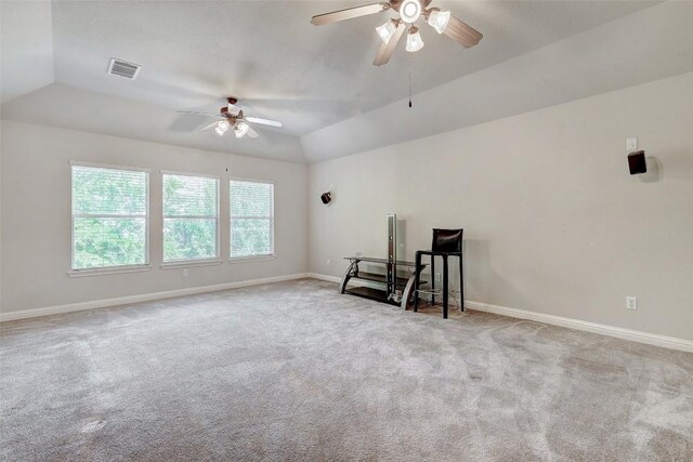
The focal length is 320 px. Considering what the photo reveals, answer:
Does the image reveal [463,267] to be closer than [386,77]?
No

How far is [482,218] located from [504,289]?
1004mm

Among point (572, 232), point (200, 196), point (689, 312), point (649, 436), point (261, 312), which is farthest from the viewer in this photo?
point (200, 196)

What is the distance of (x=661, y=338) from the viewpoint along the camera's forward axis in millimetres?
3150

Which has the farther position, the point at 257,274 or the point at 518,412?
the point at 257,274

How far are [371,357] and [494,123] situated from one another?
345cm

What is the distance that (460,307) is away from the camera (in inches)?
179

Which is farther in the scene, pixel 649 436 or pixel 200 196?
pixel 200 196

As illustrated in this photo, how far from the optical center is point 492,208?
14.3ft

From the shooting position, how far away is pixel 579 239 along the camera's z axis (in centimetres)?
364

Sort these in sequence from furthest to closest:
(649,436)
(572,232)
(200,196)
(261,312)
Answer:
(200,196), (261,312), (572,232), (649,436)

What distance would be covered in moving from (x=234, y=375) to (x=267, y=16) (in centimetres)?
299

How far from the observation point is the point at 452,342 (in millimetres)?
3291

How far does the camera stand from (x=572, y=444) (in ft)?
5.82

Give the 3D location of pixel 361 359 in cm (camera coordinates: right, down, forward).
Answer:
(13, 117, 289)

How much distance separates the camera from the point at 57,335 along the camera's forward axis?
354 centimetres

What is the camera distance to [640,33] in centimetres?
280

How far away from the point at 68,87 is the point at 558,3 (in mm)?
5370

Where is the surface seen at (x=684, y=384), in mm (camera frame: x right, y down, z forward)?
(2546, 1157, 2404)

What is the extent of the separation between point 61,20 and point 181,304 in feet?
12.0

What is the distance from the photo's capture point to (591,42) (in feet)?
9.84

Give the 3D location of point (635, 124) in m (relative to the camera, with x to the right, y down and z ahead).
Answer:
(2.96, -1.09, 3.28)

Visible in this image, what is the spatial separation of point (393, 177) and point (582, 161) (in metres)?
2.73
